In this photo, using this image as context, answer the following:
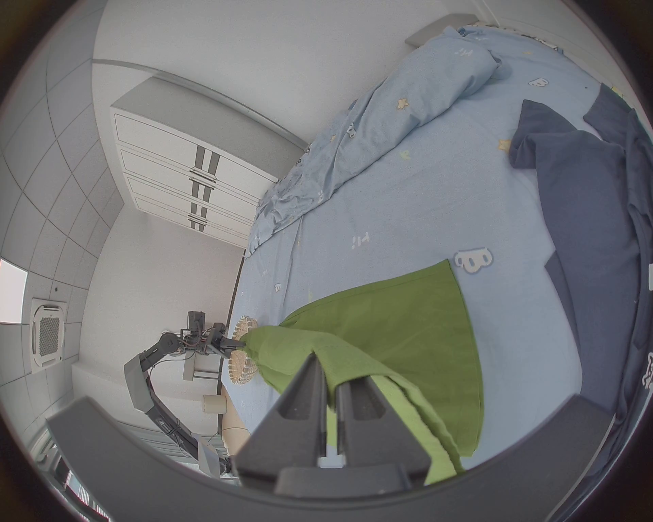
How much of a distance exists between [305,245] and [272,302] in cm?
25.9

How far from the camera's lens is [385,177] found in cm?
38.6

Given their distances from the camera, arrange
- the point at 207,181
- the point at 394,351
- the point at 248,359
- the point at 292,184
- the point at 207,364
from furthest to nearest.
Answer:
1. the point at 207,364
2. the point at 207,181
3. the point at 292,184
4. the point at 248,359
5. the point at 394,351

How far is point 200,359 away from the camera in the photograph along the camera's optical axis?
8.578ft

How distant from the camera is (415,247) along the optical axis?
0.906 ft

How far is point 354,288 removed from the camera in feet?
1.16

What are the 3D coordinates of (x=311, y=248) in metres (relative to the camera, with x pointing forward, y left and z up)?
(0.554, 0.046, 0.042)

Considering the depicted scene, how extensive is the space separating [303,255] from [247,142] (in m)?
1.17

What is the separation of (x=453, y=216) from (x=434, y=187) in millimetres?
77

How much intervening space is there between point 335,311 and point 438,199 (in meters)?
0.30

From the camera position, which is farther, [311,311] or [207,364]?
[207,364]

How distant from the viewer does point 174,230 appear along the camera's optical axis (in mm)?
2013

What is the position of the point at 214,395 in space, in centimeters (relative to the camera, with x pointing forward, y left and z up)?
(253.5, 213.1, -256.7)

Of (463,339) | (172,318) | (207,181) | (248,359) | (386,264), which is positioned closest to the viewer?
(463,339)

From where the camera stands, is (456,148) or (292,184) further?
(292,184)

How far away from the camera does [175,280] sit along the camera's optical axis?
2.05m

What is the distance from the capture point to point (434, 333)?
0.685 feet

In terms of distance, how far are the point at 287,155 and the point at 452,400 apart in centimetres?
166.5

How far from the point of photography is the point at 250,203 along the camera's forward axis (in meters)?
1.52

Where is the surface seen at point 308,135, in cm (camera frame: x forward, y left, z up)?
(134.8, 14.9, 111.3)

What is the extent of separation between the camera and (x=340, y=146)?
0.49m

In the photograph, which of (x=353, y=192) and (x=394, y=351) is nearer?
(x=394, y=351)

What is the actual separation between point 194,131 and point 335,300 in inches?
56.48
